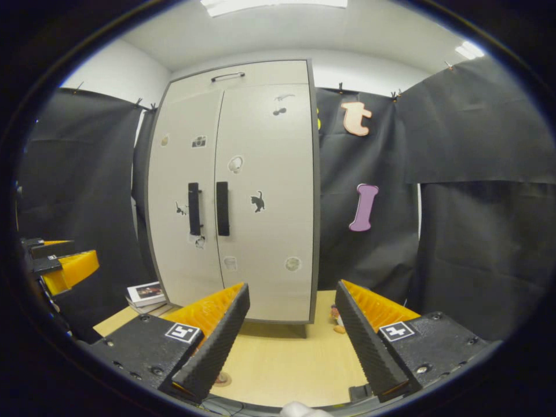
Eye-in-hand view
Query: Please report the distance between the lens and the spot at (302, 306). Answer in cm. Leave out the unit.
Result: 48
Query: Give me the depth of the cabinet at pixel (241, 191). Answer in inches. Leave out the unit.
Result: 18
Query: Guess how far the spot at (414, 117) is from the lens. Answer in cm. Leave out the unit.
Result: 73
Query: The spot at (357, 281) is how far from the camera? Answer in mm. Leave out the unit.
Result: 987
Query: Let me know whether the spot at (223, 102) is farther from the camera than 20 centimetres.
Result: yes
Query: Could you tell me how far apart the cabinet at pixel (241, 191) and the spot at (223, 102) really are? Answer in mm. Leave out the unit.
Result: 312
